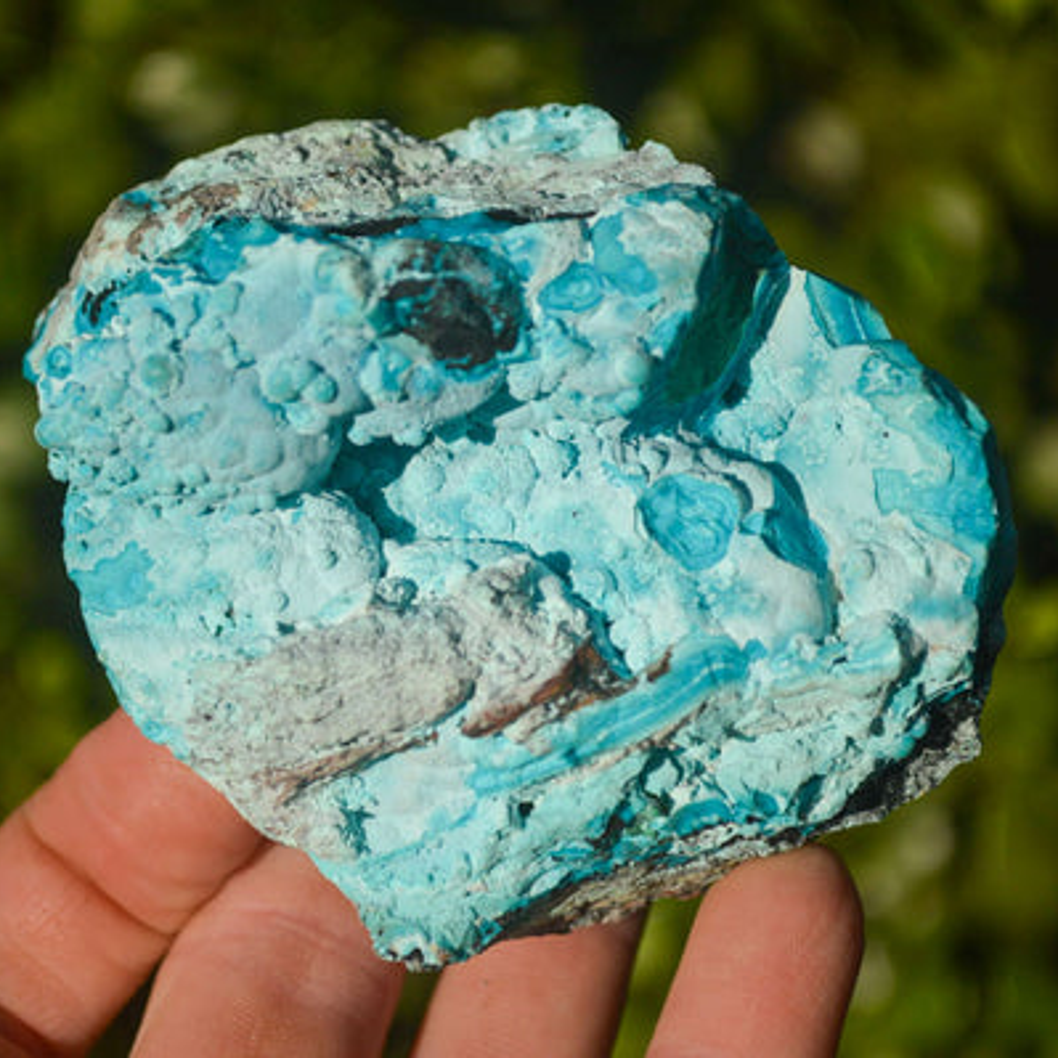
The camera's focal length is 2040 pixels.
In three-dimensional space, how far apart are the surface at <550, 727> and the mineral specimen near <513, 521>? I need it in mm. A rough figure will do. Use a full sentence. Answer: The mineral specimen near <513, 521> lies at a distance from the surface at <550, 727> of about 20 mm.
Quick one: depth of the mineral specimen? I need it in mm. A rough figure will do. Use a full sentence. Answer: Seen from the camera, the mineral specimen lies at a depth of 189 mm.
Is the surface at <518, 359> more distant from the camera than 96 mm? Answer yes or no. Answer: yes
